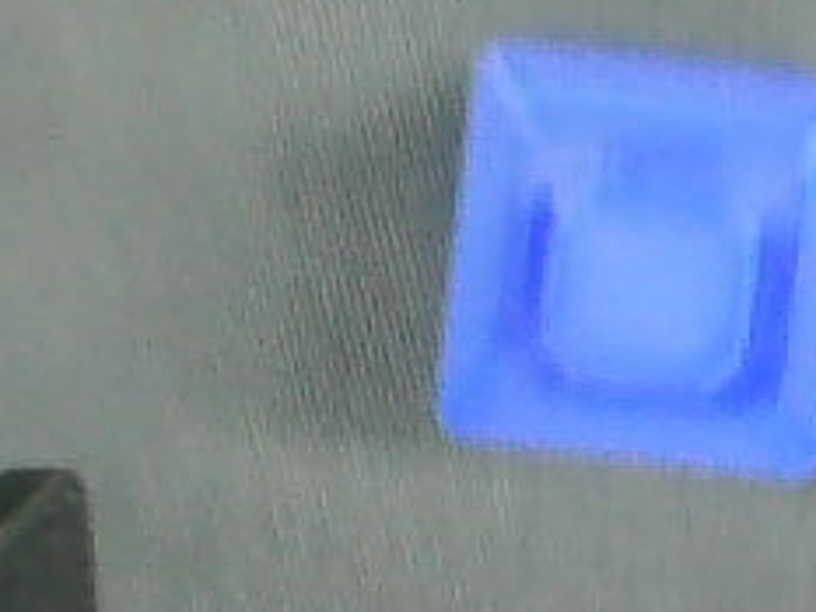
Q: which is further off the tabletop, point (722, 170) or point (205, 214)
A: point (722, 170)
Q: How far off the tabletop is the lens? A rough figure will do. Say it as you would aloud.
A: two hundred sixty-four millimetres
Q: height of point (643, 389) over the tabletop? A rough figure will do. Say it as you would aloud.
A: seventy-six millimetres
